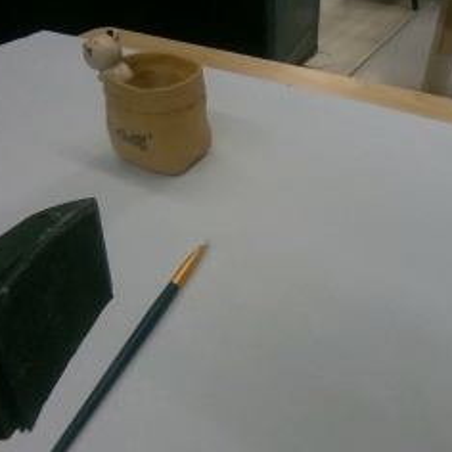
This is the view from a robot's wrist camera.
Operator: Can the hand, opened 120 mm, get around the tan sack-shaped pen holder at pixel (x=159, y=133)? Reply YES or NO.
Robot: YES.
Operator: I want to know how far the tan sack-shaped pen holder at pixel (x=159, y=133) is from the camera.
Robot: About 316 mm.
